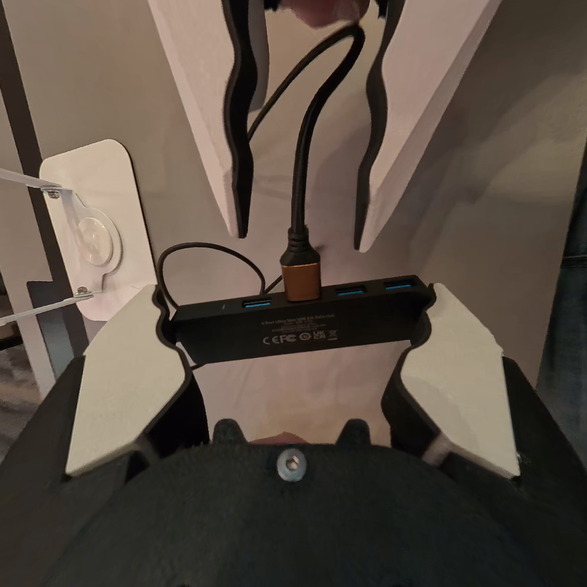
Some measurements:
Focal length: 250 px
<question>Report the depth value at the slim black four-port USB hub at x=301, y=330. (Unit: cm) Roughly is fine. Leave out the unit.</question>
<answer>11</answer>
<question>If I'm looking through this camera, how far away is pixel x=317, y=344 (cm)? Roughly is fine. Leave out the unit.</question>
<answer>11</answer>
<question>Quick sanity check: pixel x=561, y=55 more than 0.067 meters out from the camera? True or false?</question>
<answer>True</answer>
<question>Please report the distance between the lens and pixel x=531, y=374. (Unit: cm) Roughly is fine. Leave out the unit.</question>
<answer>21</answer>
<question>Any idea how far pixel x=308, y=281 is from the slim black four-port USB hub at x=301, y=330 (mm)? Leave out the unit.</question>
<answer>25</answer>
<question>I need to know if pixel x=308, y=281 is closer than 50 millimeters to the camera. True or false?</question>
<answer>False</answer>
